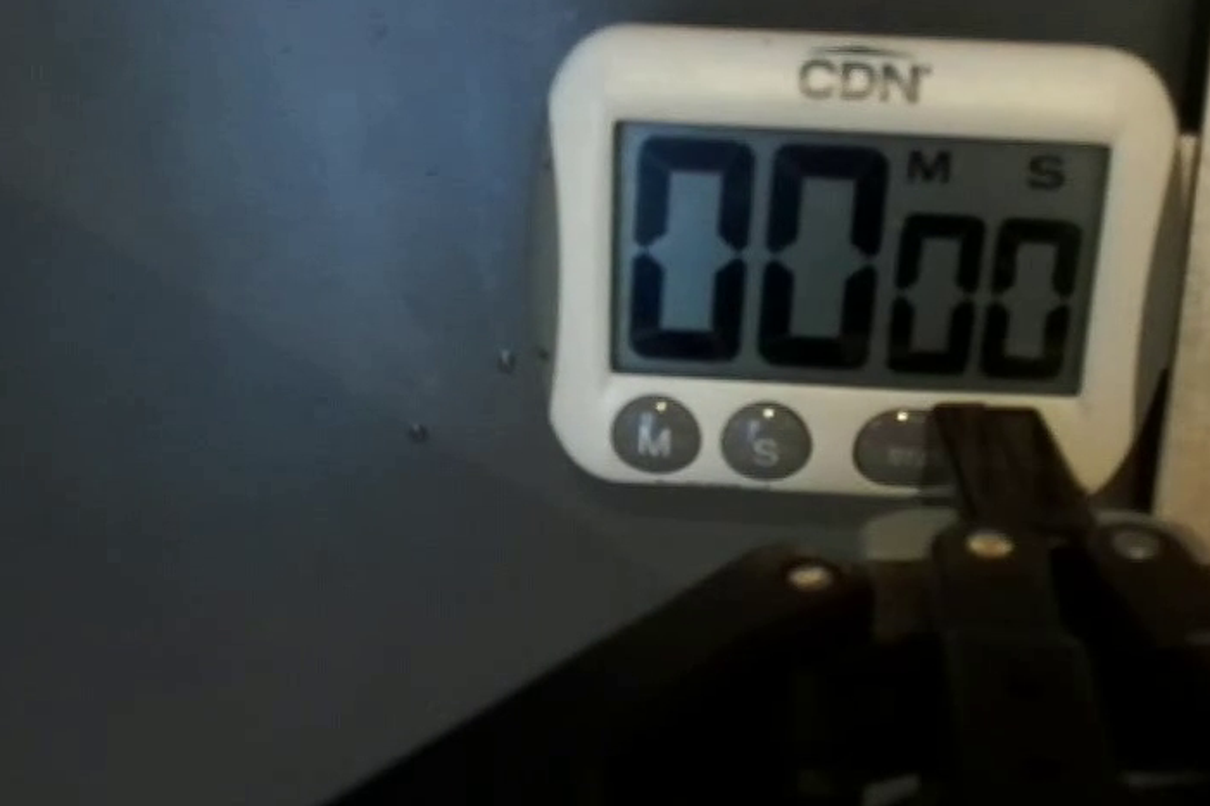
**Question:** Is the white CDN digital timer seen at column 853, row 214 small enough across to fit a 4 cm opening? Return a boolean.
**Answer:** False

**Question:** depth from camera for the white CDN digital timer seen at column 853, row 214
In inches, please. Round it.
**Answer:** 6 in.

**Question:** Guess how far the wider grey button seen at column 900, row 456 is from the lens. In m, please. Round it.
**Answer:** 0.17 m.

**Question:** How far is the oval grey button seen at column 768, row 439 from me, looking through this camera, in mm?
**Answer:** 171 mm.

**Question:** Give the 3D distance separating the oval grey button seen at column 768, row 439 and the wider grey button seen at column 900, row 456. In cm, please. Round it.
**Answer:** 2 cm.

